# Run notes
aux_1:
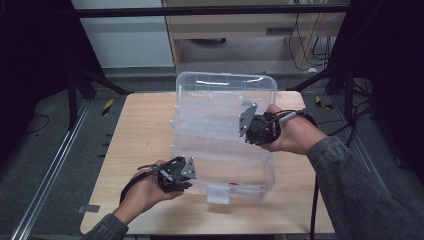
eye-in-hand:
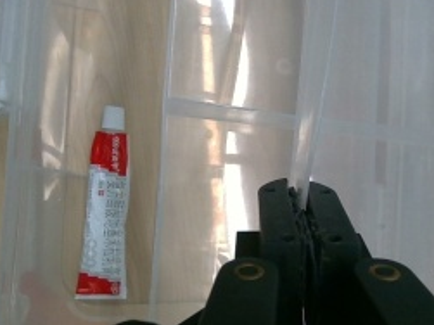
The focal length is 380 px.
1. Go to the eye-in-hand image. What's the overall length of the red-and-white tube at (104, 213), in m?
0.136
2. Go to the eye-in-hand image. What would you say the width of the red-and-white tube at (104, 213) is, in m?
0.026
